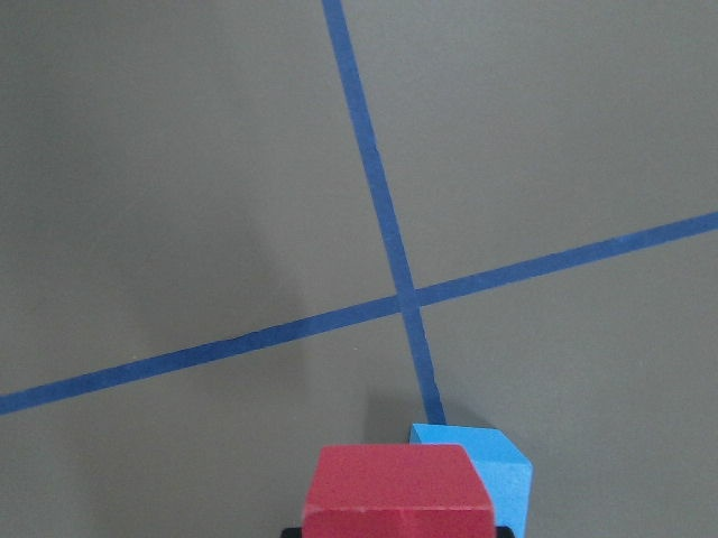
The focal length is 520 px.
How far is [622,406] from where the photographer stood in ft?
0.972

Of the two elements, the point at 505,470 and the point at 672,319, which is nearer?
the point at 505,470

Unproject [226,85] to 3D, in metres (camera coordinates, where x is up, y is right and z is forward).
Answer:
(0.097, -0.069, 0.272)

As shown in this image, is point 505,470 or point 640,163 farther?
point 640,163

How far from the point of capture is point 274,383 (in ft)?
0.927

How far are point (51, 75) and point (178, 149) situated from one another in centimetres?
7.4

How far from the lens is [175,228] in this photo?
0.275 metres

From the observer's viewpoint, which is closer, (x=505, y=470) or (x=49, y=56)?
(x=505, y=470)

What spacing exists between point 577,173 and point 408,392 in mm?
153

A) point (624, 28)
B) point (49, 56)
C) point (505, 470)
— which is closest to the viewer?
point (505, 470)

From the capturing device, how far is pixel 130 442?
0.279 metres

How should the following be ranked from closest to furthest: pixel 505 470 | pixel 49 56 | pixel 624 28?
1. pixel 505 470
2. pixel 49 56
3. pixel 624 28

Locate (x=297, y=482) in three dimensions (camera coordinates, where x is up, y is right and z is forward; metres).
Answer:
(-0.116, -0.034, 0.286)

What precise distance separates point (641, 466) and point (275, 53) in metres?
0.308

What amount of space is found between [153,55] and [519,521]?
291 millimetres

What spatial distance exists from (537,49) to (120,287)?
0.258m

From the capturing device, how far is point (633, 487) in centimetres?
29.9

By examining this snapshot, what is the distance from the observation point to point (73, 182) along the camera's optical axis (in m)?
0.269

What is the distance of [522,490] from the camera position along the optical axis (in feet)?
0.784

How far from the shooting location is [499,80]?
282 millimetres

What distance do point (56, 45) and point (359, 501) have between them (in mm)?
268

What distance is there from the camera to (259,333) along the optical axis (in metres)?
0.281

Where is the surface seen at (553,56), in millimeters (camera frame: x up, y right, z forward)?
(117, 106, 284)
